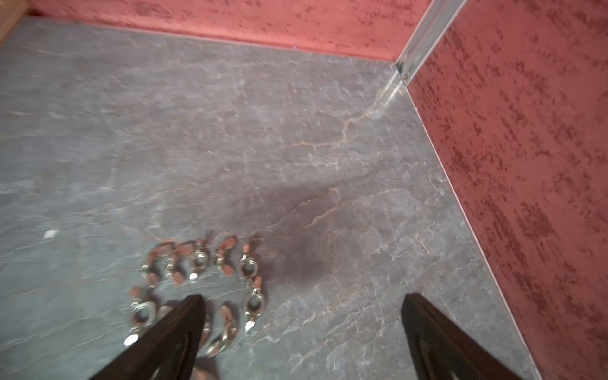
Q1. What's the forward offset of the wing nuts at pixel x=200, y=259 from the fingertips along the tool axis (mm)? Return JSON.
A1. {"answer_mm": 88}

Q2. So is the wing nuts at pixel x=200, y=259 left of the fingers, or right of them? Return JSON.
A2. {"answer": "left"}

